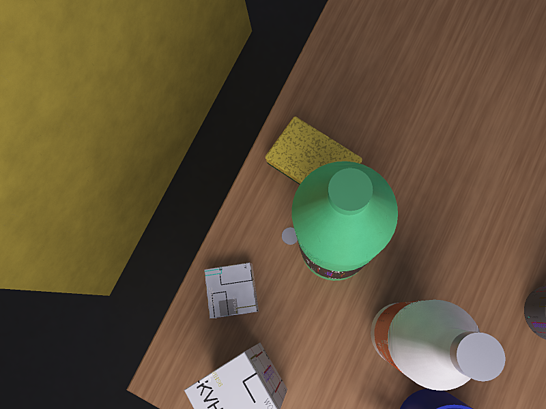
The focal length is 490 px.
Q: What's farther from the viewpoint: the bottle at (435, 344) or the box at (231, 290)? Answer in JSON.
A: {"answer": "box"}
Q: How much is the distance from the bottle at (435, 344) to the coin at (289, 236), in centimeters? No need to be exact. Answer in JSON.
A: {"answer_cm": 30}
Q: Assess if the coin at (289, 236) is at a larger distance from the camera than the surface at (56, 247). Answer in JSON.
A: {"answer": false}
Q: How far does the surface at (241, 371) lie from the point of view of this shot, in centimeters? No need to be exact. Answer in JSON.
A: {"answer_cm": 48}
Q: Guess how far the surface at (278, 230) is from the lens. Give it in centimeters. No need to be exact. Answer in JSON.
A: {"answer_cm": 65}
